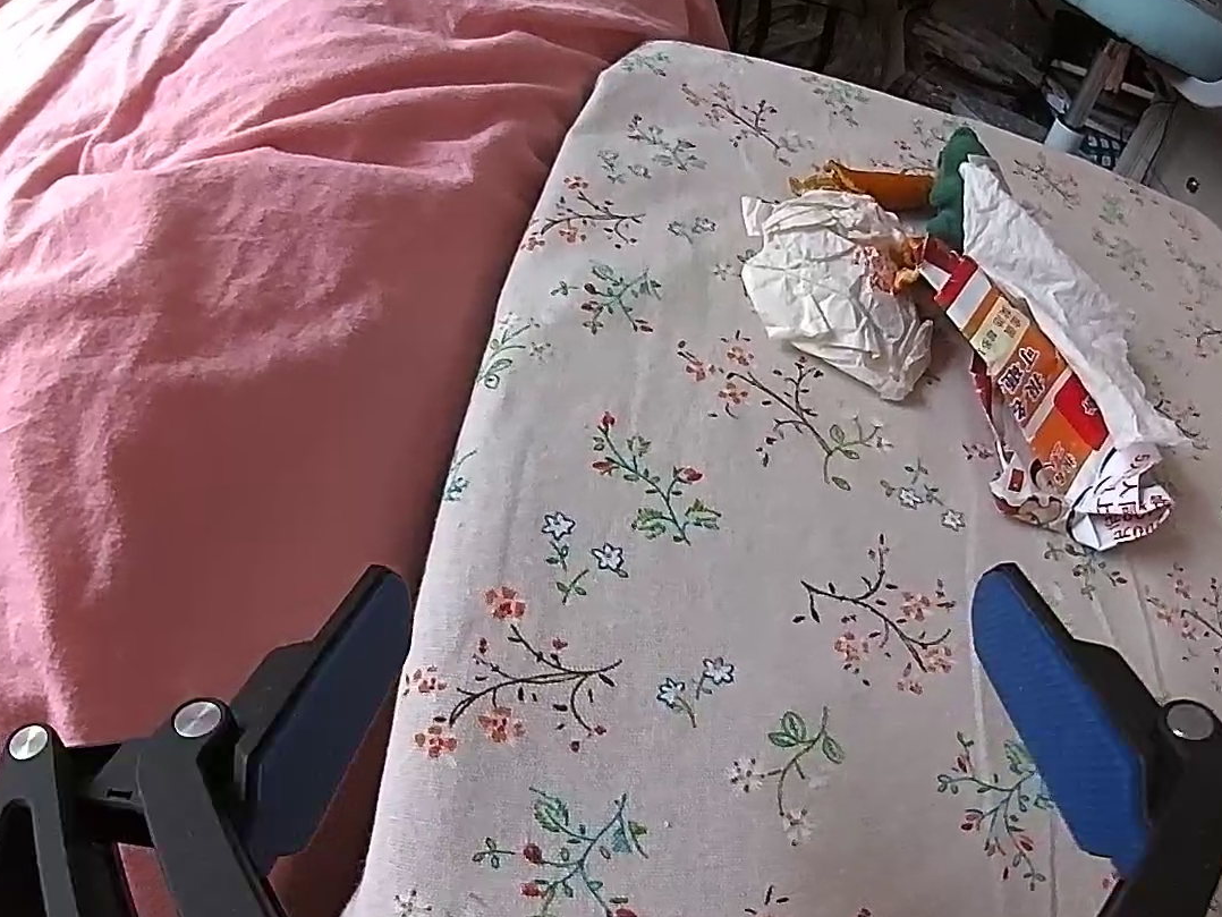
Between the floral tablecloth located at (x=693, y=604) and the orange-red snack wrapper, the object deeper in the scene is the orange-red snack wrapper.
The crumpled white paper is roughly 0.063 m across.
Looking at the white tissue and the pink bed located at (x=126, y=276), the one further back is the white tissue.
